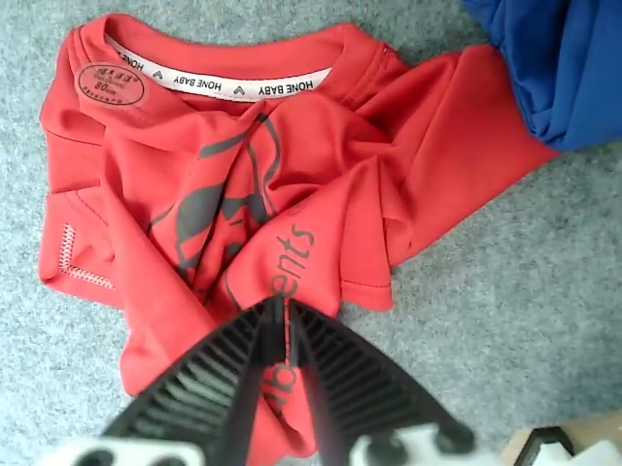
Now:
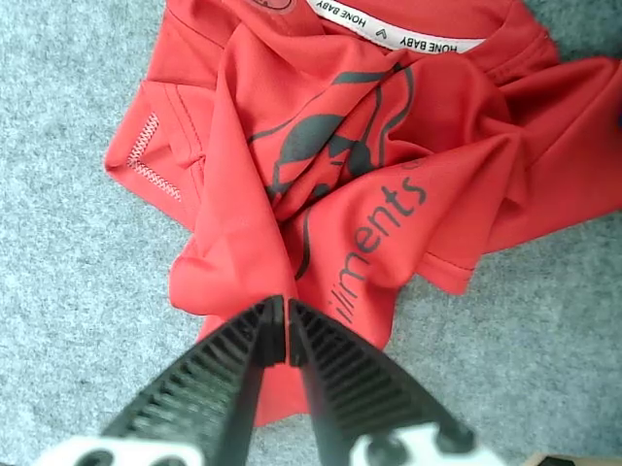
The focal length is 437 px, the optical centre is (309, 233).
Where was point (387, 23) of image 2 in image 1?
[241, 80]
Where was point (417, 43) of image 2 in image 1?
[274, 89]
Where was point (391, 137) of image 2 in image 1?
[272, 187]
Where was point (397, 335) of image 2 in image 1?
hidden
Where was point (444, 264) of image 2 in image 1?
[362, 287]
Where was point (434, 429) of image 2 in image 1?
on the gripper
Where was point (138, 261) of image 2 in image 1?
[103, 355]
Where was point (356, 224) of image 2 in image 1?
[268, 275]
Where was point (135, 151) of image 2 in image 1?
[63, 260]
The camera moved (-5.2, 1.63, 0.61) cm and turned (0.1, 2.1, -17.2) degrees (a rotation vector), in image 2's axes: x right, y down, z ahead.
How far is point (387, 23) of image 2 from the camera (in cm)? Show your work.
Same point in image 1: (241, 80)
Lens distortion: small
Corrected for the turn = (241, 80) rotated by (-0.1, -2.1, 17.2) degrees = (273, 64)
Parallax in x = 273 - 387 = -114 px
Pixels from centre = 273 - 309 = -36 px
Depth = (focal length × move right - pixels from centre × move ahead) / parallax = (437 × (-5.2) - (-36) × 0.61) / (-114) = (-2272.4 - (-21.96)) / (-114) = -2250.44 / (-114) = 19.7 cm
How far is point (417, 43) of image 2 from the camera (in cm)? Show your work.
Same point in image 1: (274, 89)
Lens distortion: small
Corrected for the turn = (274, 89) rotated by (-0.1, -2.1, 17.2) degrees = (302, 83)
Parallax in x = 302 - 417 = -115 px
Pixels from centre = 302 - 309 = -7 px
Depth = (focal length × move right - pixels from centre × move ahead) / parallax = (437 × (-5.2) - (-7) × 0.61) / (-115) = (-2272.4 - (-4.27)) / (-115) = -2268.13 / (-115) = 19.7 cm
